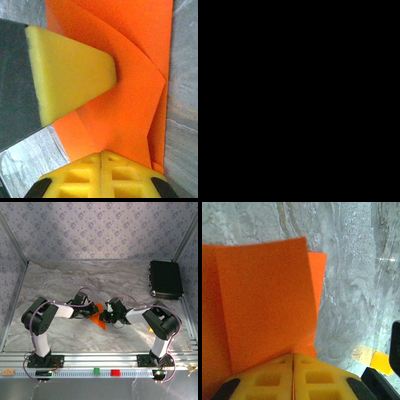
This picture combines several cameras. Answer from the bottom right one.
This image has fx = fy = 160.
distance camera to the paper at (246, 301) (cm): 5.8
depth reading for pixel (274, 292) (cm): 6.7
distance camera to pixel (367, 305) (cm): 21.2
